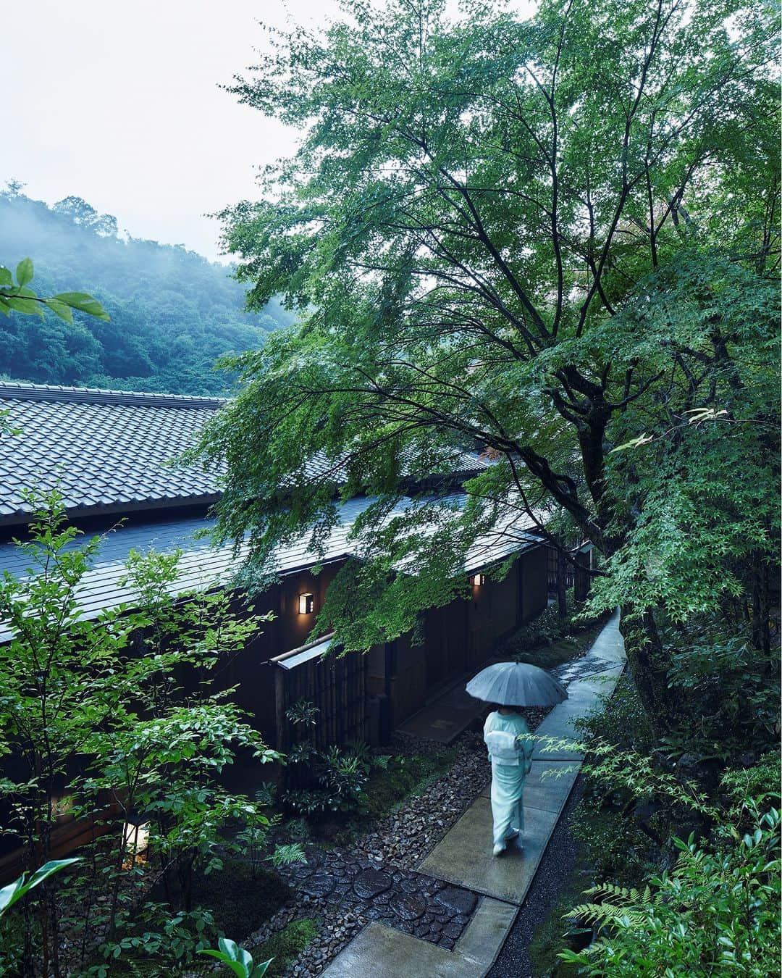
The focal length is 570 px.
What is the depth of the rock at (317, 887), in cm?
551.2
